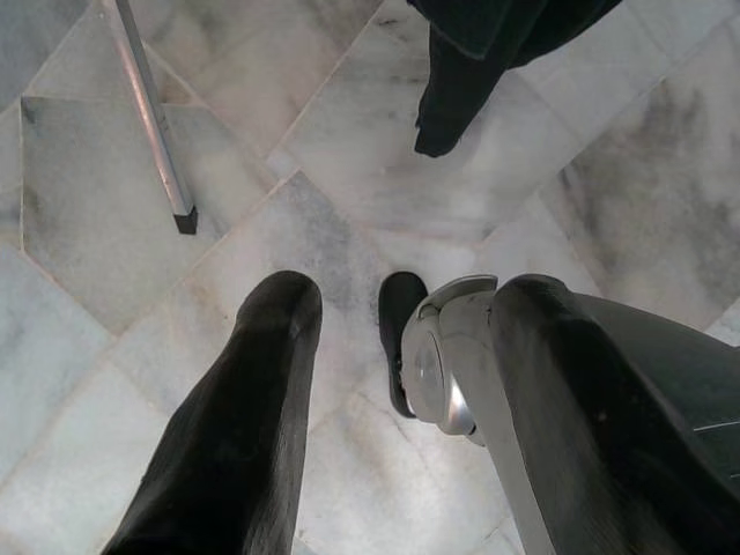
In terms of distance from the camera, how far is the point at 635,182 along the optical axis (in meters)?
0.617

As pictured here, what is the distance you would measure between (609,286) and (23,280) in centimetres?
76.5

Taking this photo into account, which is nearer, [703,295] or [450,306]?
[450,306]

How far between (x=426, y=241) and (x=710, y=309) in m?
0.403

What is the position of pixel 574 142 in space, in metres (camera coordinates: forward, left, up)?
(0.612, -0.281, 0.185)

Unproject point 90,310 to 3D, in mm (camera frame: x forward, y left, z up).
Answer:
(594, 350, -38)

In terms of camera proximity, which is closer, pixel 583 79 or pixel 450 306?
pixel 450 306

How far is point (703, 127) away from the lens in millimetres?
622

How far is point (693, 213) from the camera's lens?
62.1 cm

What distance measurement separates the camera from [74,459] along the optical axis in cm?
59.6

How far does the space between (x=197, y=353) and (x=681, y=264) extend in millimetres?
658

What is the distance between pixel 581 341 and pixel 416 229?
537mm

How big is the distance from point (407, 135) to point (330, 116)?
0.103 m

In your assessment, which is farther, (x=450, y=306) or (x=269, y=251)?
(x=269, y=251)

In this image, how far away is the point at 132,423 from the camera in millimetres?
597

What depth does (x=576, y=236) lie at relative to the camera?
0.613 metres

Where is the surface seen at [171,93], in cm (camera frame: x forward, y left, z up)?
(58.4, 24.3, 23.8)

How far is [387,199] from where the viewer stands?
1.975 feet

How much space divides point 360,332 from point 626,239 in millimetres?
379

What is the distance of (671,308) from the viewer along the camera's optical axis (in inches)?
24.35

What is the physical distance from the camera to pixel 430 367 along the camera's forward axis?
28.9 centimetres
